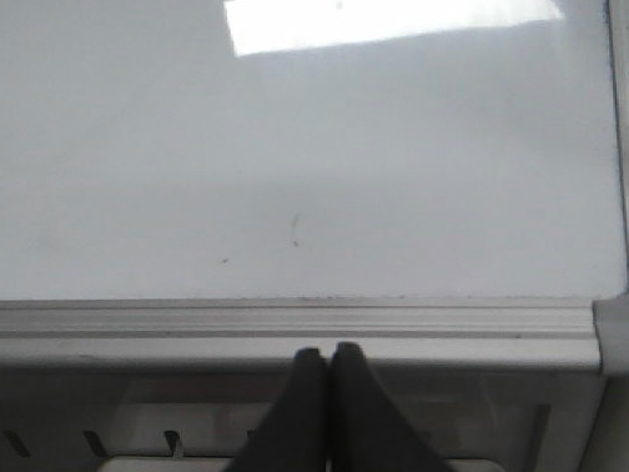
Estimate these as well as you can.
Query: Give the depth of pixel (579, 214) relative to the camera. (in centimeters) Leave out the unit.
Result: 18.0
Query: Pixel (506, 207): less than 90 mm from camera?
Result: no
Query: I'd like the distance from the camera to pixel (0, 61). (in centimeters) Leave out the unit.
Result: 20.8
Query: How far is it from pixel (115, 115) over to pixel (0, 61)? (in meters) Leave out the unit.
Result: 0.045
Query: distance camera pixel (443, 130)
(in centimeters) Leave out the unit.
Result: 18.9
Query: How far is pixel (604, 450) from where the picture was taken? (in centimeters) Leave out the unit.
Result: 20.8
